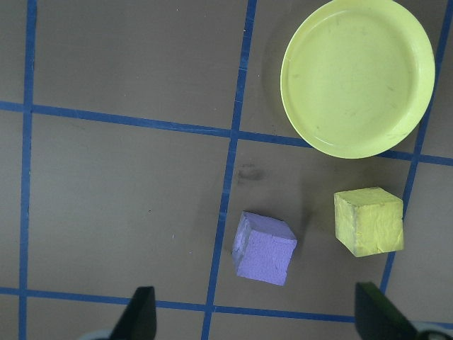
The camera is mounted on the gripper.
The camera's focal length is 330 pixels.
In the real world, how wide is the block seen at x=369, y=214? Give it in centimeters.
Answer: 7.6
